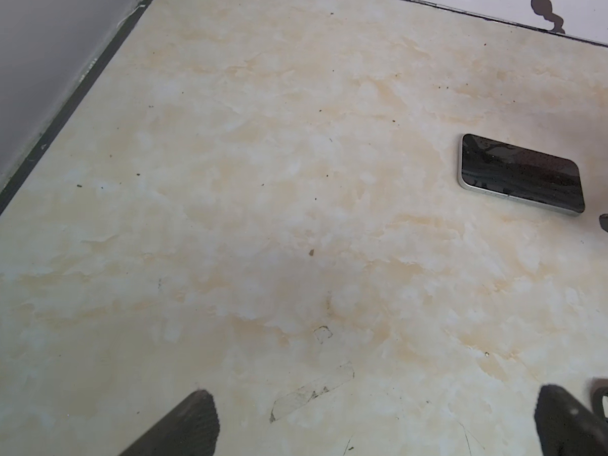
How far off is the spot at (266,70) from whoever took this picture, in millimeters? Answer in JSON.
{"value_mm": 425}
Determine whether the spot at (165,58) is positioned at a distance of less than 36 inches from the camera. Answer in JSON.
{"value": true}
